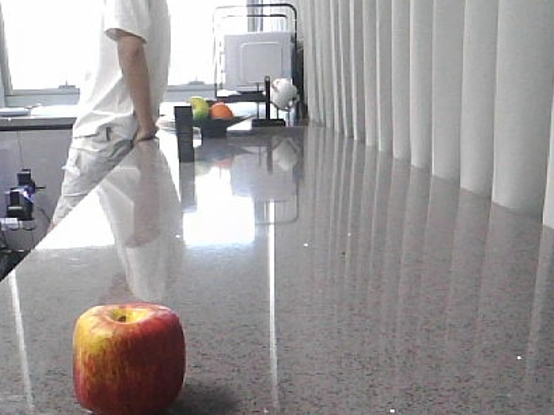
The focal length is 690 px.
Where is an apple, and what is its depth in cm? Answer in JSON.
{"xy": [129, 361], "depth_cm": 40.2}
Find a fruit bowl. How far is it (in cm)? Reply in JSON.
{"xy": [209, 116], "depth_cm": 239.1}
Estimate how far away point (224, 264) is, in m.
0.791
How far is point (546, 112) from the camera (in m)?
0.944
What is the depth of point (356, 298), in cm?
65.6
